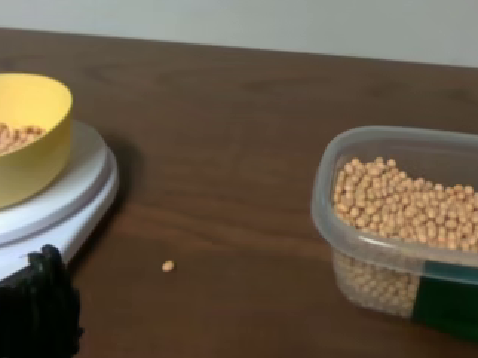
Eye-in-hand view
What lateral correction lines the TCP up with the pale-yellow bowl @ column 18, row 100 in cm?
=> Left: 21.3 centimetres
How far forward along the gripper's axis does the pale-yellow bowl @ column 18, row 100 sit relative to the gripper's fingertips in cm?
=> 25.8 centimetres
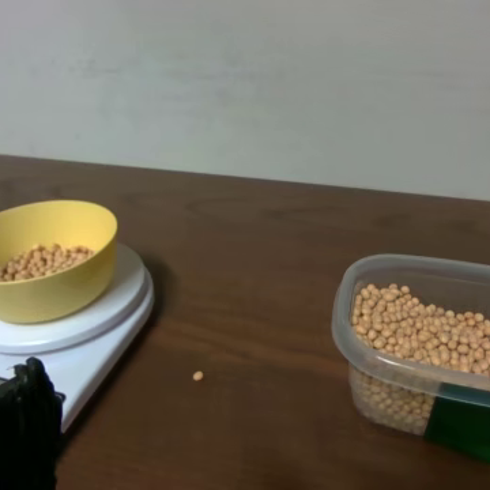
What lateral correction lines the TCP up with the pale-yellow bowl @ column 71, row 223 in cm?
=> Left: 16.6 centimetres
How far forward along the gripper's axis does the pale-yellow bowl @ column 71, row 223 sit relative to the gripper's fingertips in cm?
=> 27.3 centimetres
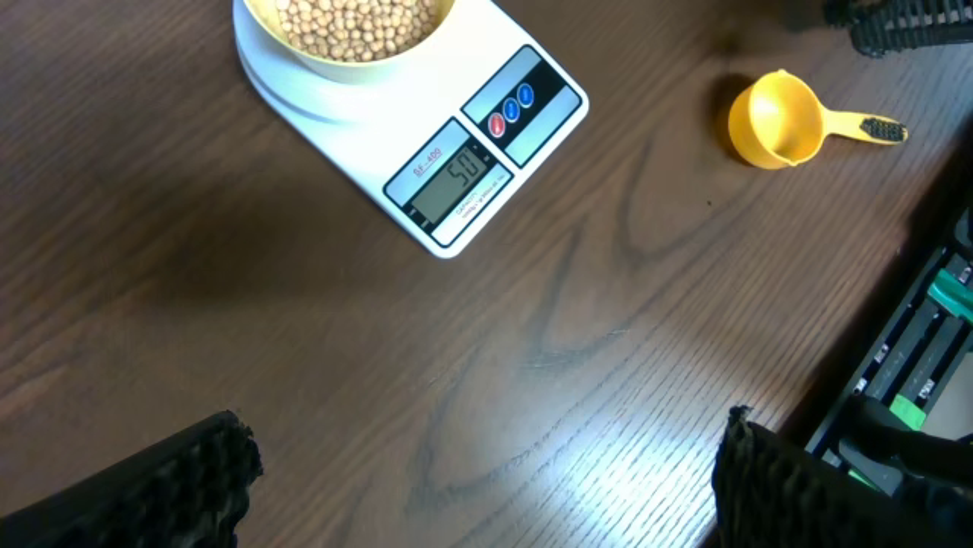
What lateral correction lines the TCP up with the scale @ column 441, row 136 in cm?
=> Left: 3.1 centimetres
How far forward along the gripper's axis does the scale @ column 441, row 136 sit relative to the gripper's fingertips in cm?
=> 25.1 centimetres
